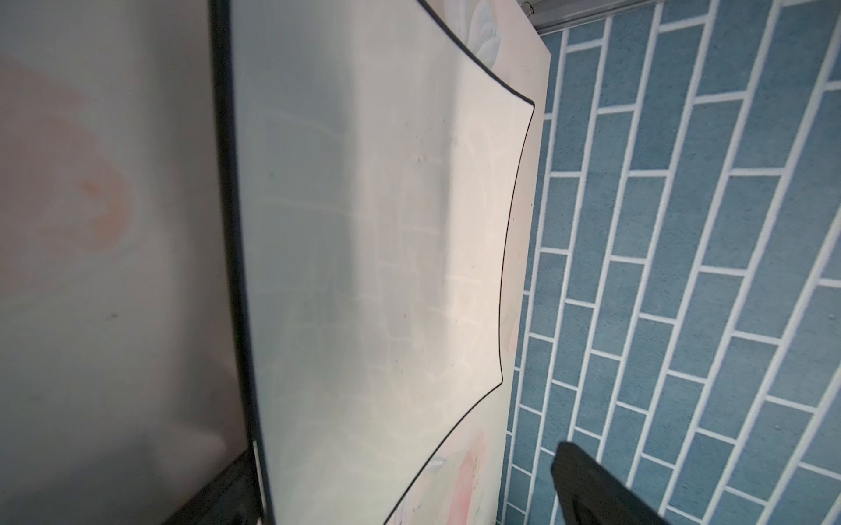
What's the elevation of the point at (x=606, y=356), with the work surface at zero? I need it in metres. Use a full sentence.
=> Relative to the work surface, the height of the point at (x=606, y=356) is 0.094 m.
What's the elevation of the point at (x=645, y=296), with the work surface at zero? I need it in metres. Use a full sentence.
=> The point at (x=645, y=296) is 0.119 m above the work surface.
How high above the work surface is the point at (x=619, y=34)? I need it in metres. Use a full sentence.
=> Measured up from the work surface, the point at (x=619, y=34) is at 0.049 m.
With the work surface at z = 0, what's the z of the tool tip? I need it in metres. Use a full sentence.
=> To bring its tips level with the work surface, the hand must descend 0.045 m.
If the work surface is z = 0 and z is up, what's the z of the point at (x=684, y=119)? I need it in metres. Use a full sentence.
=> Measured up from the work surface, the point at (x=684, y=119) is at 0.116 m.
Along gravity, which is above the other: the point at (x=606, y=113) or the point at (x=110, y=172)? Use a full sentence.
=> The one that's higher is the point at (x=606, y=113).
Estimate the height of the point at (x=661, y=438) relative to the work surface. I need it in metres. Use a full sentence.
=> Relative to the work surface, the height of the point at (x=661, y=438) is 0.168 m.
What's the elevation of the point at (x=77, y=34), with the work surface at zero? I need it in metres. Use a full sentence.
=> The point at (x=77, y=34) is 0.000 m above the work surface.
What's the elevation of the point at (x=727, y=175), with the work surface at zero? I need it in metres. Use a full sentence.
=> The point at (x=727, y=175) is 0.158 m above the work surface.
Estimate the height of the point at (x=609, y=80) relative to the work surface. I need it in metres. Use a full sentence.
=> Measured up from the work surface, the point at (x=609, y=80) is at 0.047 m.
